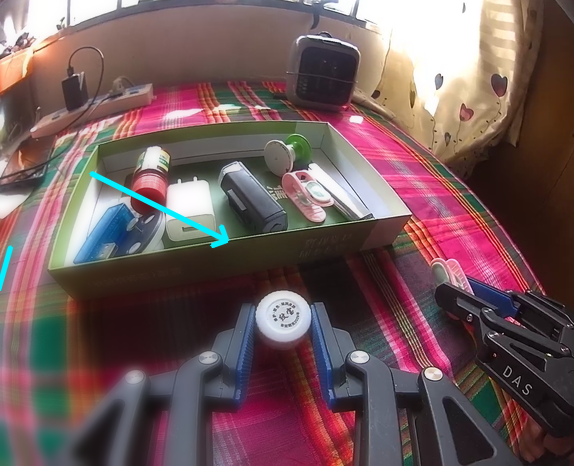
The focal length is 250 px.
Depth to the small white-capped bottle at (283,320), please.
Roughly 109 mm.
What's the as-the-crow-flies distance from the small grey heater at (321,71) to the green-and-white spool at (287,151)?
Roughly 245 mm.
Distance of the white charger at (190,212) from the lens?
Roughly 148 mm.
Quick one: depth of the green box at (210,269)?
Roughly 132 mm.
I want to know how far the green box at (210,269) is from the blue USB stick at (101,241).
Roughly 74 mm.
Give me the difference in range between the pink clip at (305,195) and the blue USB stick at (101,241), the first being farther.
Roughly 61 mm.
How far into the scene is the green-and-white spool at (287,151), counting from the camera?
Roughly 200 mm.
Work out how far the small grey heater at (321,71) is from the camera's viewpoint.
Roughly 337 mm.
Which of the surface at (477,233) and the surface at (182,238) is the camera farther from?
The surface at (477,233).
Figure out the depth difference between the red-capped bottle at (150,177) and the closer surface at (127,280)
Roughly 40 mm.
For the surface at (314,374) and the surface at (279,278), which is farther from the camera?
The surface at (279,278).
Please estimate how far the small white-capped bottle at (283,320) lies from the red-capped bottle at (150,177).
Roughly 133 mm.
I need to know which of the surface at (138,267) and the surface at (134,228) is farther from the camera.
The surface at (134,228).
